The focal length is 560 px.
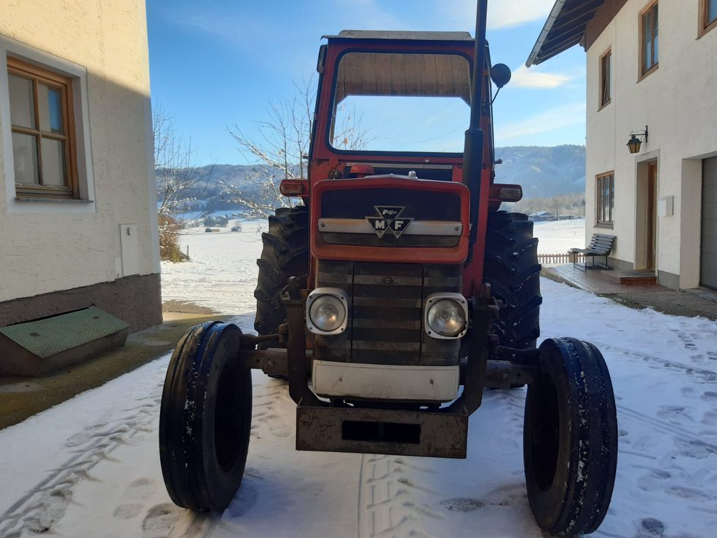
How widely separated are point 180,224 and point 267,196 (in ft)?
20.5

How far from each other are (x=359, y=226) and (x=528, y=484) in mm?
1464

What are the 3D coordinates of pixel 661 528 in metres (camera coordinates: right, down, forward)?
(1.32, 1.13, 2.44)

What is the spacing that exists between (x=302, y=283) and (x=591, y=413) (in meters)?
1.63

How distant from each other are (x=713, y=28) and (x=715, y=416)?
574 cm

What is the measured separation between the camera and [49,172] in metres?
5.34

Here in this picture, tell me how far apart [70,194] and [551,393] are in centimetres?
495

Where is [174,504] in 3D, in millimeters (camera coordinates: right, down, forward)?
(-864, 1103, 2642)

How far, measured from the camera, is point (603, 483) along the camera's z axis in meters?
2.19

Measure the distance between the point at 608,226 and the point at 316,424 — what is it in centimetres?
1107

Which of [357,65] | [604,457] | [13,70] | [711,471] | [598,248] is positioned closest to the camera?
[604,457]

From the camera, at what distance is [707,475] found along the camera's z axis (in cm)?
290

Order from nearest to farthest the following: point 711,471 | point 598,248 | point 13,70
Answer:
point 711,471
point 13,70
point 598,248

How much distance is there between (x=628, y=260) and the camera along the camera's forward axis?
10.3 metres

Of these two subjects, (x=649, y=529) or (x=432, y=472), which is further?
(x=432, y=472)

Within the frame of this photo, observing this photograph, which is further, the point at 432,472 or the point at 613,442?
the point at 432,472

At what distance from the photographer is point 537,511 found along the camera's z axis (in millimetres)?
2462

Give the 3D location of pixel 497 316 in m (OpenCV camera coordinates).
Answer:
(0.61, 0.21, 2.46)

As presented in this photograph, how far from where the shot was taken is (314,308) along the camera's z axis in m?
2.33

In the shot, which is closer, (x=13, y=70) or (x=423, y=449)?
(x=423, y=449)

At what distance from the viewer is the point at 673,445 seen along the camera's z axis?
128 inches

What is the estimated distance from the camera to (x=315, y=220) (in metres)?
2.37

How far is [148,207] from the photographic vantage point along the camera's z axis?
6.66 m
